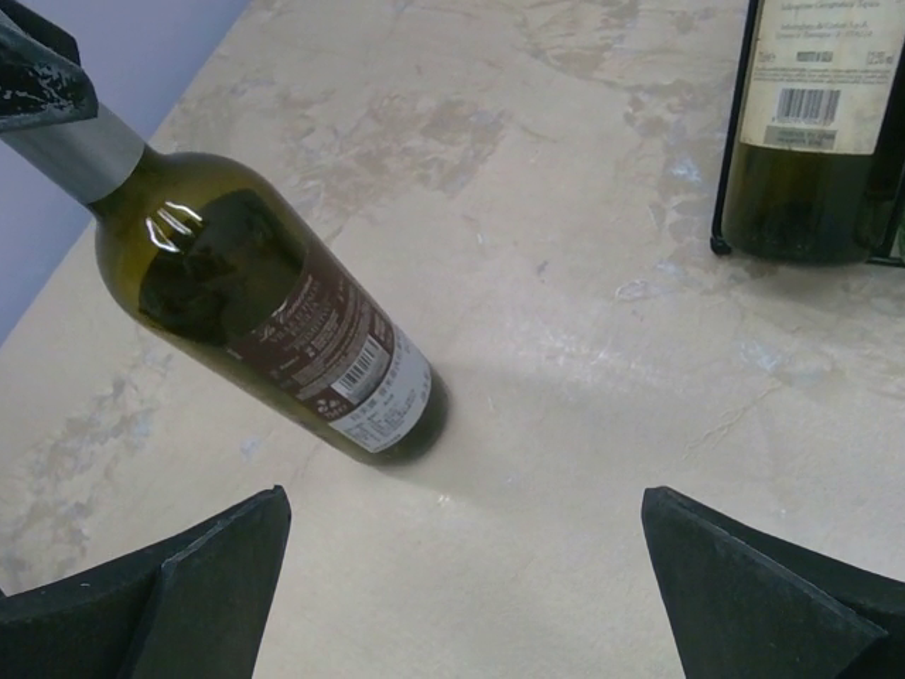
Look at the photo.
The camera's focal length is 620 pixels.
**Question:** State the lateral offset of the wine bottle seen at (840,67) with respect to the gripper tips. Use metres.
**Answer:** That's 0.155 m right.

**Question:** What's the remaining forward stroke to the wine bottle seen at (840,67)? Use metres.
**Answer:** That'd be 0.175 m.

